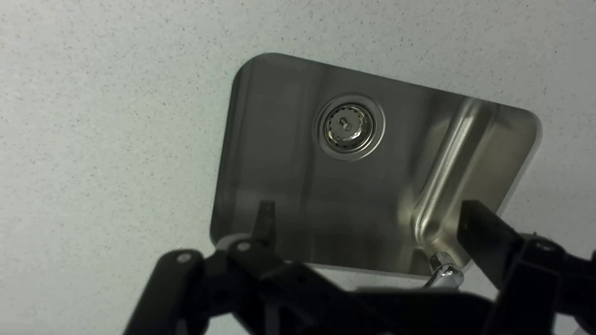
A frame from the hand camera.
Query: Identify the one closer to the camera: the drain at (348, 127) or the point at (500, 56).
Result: The point at (500, 56).
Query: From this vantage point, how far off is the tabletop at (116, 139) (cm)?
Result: About 37.0 centimetres.
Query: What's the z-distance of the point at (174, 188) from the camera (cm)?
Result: About 40.2 centimetres.
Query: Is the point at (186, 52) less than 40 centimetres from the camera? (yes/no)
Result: Yes.
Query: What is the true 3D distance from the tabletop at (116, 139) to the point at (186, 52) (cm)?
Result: About 12.4 centimetres.
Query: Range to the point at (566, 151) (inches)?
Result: About 16.6 inches.
